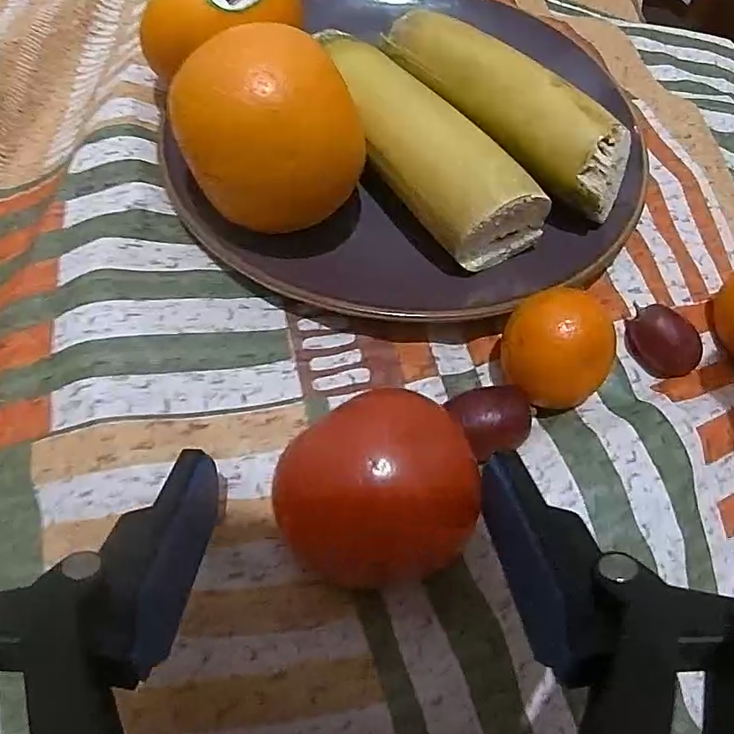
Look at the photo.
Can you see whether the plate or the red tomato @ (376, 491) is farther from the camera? the plate
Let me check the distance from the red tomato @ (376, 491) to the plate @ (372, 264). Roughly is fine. 3 inches
